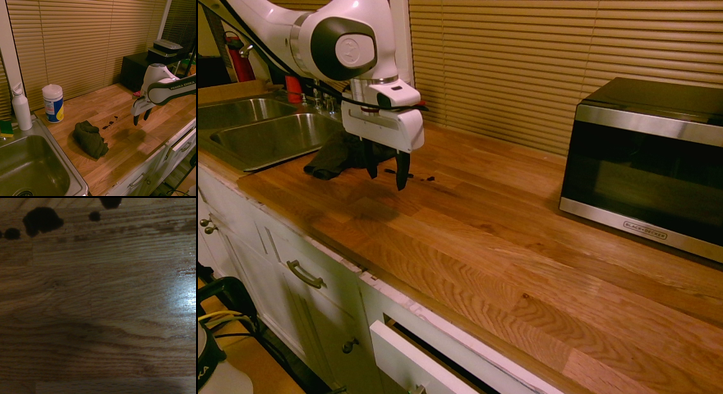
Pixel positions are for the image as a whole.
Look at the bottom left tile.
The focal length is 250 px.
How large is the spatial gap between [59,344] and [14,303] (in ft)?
0.181

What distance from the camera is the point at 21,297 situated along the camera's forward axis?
8.96 inches

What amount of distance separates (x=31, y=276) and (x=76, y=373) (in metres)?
0.096

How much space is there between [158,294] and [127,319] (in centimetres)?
3.7

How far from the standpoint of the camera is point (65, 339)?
0.735 feet

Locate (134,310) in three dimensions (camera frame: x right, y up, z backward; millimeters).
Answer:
(33, -13, -223)

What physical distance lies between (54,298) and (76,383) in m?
0.078

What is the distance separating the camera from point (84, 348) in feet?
0.732

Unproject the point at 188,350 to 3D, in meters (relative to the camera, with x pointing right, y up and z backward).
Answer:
(0.080, -0.048, -0.219)

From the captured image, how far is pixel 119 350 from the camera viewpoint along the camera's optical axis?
222mm

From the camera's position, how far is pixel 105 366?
0.221 meters

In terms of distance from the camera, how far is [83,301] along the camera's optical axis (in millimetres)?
225

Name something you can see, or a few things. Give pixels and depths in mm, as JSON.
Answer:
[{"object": "blots", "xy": [41, 219], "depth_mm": 229}]

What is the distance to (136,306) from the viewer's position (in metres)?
0.223

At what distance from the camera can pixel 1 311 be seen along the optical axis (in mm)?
227
